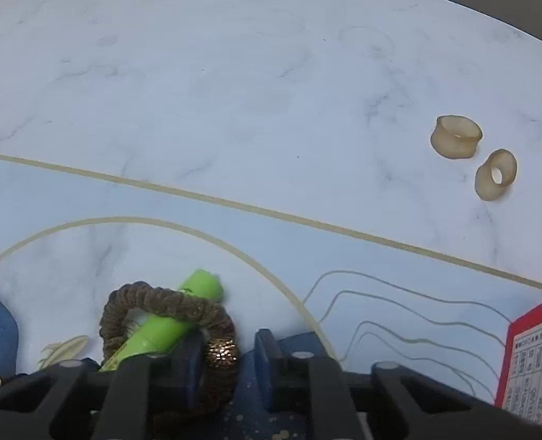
### Can you tell me whether the spot at (x=509, y=336) or the spot at (x=143, y=419) is closer to the camera?
The spot at (x=143, y=419).

### Find the green tube and give the pixel.
(x=158, y=334)

